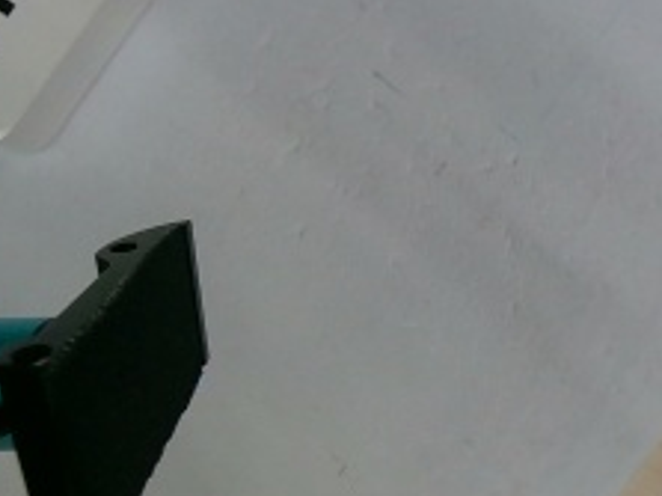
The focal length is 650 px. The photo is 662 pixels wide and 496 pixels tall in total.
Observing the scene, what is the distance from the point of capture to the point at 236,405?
0.863ft

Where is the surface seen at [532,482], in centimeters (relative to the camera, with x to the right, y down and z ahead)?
(8.3, 9.7, 25.7)

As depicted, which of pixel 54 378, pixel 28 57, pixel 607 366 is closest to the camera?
pixel 54 378

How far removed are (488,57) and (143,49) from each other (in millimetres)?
134

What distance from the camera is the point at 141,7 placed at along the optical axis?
253 millimetres

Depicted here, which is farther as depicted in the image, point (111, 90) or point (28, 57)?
point (111, 90)

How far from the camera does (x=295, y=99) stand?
0.256 meters

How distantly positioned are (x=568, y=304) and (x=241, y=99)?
15.3 cm

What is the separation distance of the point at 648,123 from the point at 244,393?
0.639 feet

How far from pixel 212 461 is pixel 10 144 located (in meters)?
0.141

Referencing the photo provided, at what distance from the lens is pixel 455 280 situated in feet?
0.837

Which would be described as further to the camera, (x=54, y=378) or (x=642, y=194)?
(x=642, y=194)

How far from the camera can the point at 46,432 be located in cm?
6.6

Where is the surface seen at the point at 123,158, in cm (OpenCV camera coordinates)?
(-8.0, -3.5, 26.1)

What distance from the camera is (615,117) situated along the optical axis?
0.815ft

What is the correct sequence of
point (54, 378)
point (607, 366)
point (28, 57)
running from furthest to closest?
point (607, 366), point (28, 57), point (54, 378)

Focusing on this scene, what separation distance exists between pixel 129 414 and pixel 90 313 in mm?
14

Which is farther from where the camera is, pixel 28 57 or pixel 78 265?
pixel 78 265

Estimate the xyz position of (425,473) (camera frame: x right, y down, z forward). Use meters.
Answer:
(0.039, 0.092, 0.260)

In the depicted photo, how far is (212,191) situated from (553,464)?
6.96 inches

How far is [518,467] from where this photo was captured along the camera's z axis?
257mm

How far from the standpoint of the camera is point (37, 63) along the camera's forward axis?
9.11 inches

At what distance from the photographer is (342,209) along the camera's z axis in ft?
0.842
